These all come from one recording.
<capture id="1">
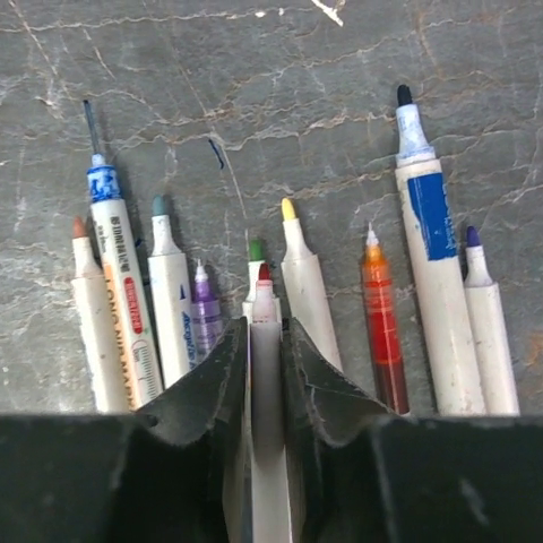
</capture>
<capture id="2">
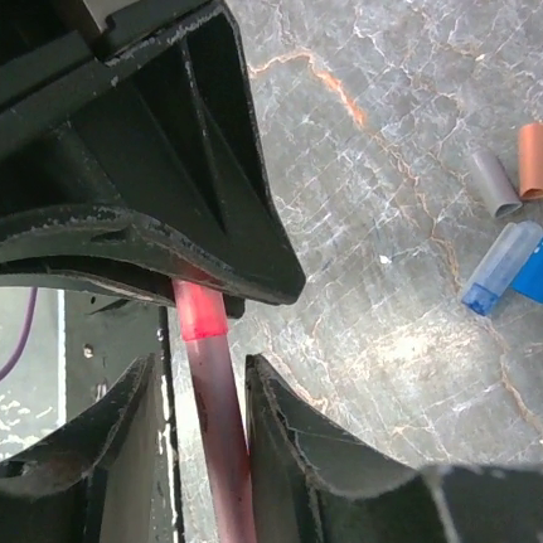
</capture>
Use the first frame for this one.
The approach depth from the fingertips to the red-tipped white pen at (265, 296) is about 1.0cm.
